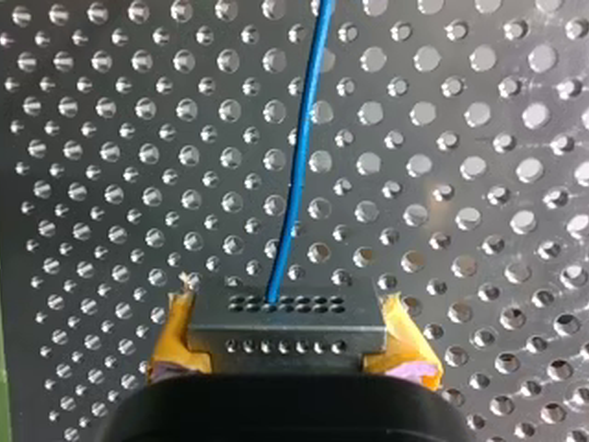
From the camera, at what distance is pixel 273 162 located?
9.41 inches

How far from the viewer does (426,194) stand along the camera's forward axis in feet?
0.74

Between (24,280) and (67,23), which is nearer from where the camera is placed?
(67,23)

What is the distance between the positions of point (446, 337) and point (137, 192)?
15.4cm

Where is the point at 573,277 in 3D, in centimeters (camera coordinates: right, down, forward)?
(10.8, 2.2, 21.8)

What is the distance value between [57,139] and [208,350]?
19.0cm

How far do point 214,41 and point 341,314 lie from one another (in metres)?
0.16

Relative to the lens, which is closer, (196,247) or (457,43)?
(457,43)

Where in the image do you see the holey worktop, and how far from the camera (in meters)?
(483,185), 0.218 meters

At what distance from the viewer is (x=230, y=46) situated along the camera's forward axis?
0.23 metres

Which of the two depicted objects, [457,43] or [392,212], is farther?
[392,212]

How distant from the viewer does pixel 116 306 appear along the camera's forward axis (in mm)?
278

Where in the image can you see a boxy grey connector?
(288,319)

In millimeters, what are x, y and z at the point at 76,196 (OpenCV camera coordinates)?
(-107, -12, 269)

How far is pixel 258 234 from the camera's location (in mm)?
248

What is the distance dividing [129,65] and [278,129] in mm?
73

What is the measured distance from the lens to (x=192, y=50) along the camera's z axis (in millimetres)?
235

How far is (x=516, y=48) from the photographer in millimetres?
204

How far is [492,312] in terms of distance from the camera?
22.9 cm
